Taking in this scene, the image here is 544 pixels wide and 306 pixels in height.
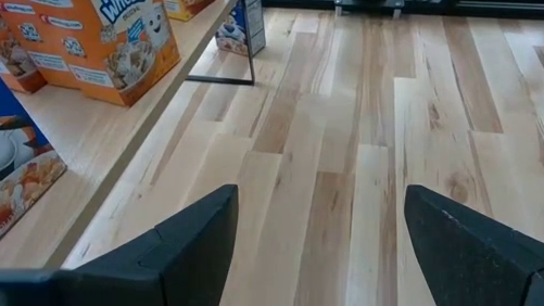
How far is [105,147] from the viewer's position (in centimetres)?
24.4

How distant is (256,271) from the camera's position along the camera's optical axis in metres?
0.33

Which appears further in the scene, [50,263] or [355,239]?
[355,239]

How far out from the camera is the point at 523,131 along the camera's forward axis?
0.41 meters

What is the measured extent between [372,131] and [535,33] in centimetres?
38.8

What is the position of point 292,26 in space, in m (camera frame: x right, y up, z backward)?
(0.038, 0.230, -0.630)

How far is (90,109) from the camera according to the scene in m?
0.27

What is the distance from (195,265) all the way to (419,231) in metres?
0.06

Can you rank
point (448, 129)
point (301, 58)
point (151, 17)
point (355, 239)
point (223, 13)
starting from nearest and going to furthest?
point (151, 17), point (355, 239), point (223, 13), point (448, 129), point (301, 58)

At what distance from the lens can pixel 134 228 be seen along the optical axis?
37.3 centimetres

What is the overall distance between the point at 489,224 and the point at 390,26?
0.60 m

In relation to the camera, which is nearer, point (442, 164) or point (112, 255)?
point (112, 255)

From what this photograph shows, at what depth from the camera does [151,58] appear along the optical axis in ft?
0.90

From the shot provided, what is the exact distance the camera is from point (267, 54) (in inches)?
22.61

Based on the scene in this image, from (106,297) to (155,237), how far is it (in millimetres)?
26

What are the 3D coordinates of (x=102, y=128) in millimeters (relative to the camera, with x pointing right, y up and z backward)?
(-120, 18, -256)

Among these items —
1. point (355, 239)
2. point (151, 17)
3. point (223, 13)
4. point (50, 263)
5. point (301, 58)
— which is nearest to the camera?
point (50, 263)

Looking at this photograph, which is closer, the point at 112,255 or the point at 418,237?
the point at 112,255

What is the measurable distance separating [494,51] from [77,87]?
1.893 ft

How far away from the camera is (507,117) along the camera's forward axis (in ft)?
1.42

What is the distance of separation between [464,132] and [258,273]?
0.30m

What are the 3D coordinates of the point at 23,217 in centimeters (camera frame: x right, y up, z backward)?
(-14.1, -3.7, -20.9)

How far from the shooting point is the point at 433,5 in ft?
2.01
